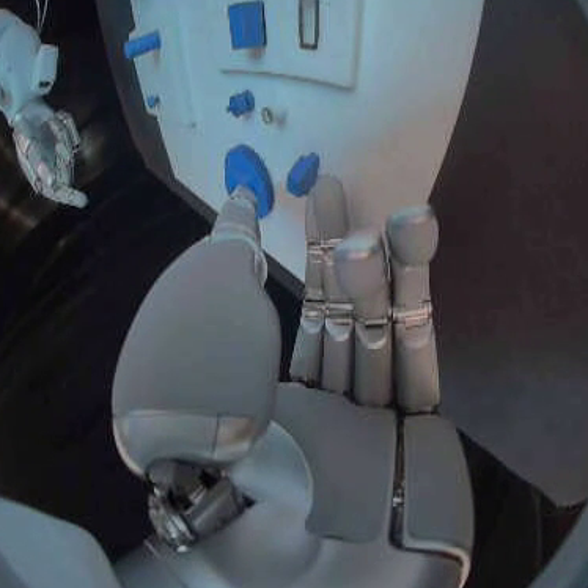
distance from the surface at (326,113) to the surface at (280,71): 3.9 cm
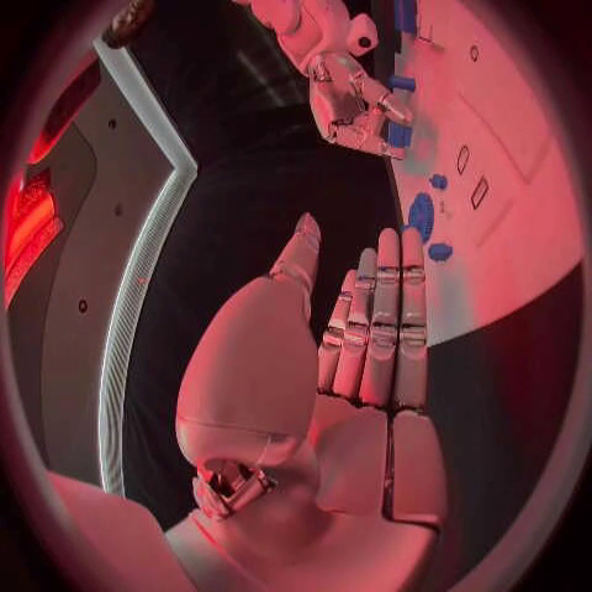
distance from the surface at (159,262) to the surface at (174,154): 96.2 cm
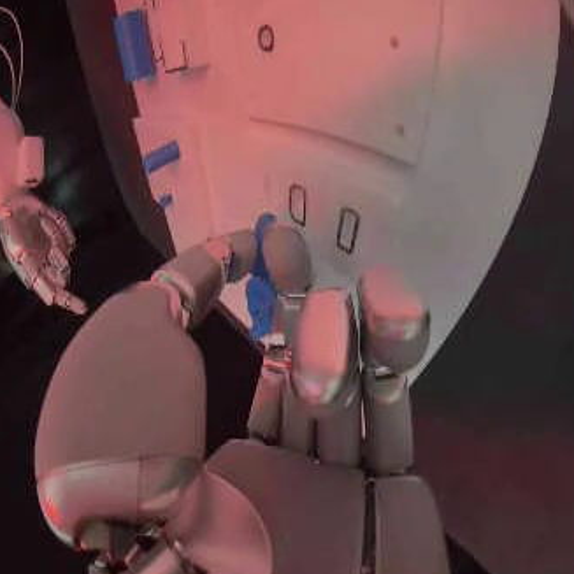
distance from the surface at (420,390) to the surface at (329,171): 15.2 cm
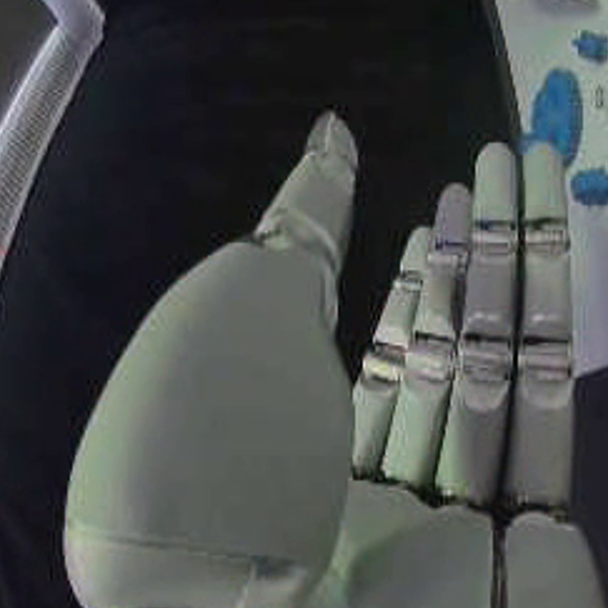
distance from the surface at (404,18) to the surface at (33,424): 160.8 cm
